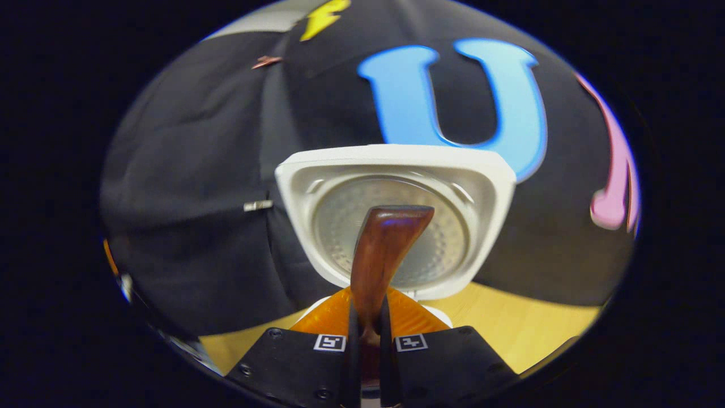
- farther of the spot at pixel column 483, row 299 and the spot at pixel column 297, row 249: the spot at pixel column 297, row 249
- d(the spot at pixel column 483, row 299, the spot at pixel column 289, row 298): 66.6 cm
- farther target (the spot at pixel column 293, row 235, the spot at pixel column 327, row 271): the spot at pixel column 293, row 235
- measured depth of the spot at pixel column 289, row 298: 58.9 cm
- the spot at pixel column 300, row 213 depth value: 21.9 cm
- the spot at pixel column 322, row 293 distance from lens: 67.7 cm
